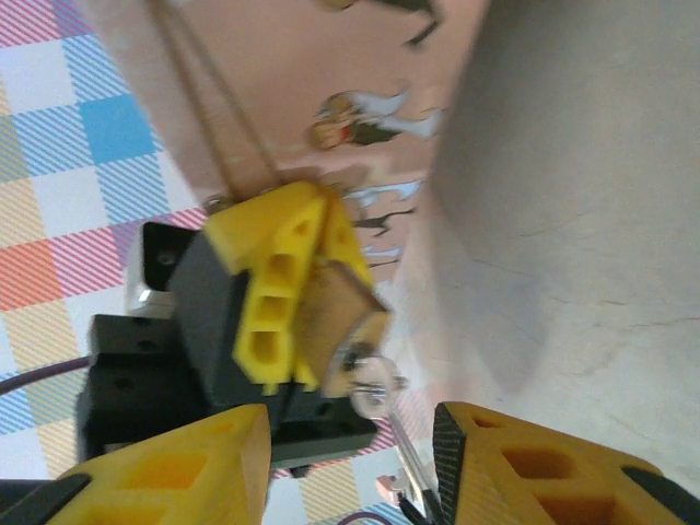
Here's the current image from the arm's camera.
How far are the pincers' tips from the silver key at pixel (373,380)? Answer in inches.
0.8 in
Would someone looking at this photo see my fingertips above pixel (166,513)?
yep
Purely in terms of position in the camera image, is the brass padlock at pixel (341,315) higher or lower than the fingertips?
higher
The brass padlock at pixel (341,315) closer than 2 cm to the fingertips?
nope
